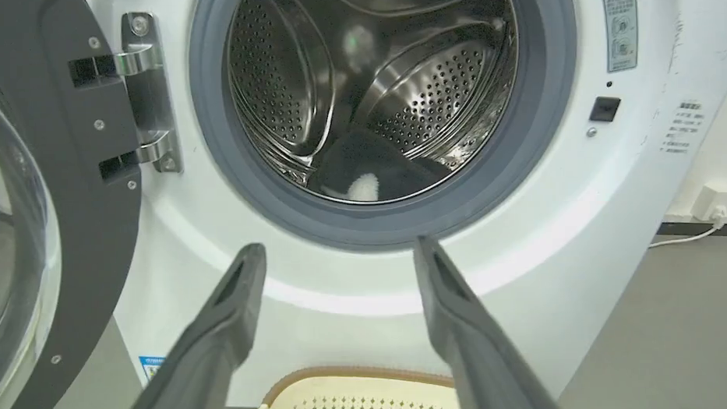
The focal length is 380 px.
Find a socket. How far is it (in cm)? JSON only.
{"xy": [719, 194], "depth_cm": 94.6}
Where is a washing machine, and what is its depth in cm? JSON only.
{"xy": [144, 93], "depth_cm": 33.3}
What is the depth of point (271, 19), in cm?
63.0
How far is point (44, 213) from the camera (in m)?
0.253
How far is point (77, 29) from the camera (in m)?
0.252
